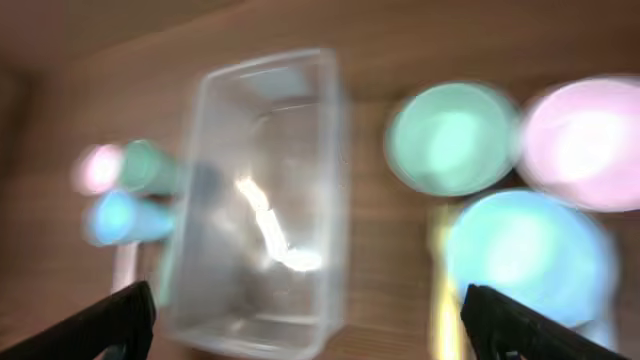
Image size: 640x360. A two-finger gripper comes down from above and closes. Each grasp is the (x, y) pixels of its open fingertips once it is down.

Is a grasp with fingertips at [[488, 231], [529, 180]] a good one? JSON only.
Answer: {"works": false, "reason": "slips"}

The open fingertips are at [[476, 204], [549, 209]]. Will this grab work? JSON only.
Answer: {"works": false, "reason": "too_narrow"}

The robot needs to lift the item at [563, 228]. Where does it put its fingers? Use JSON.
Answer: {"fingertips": [[488, 189], [507, 231]]}

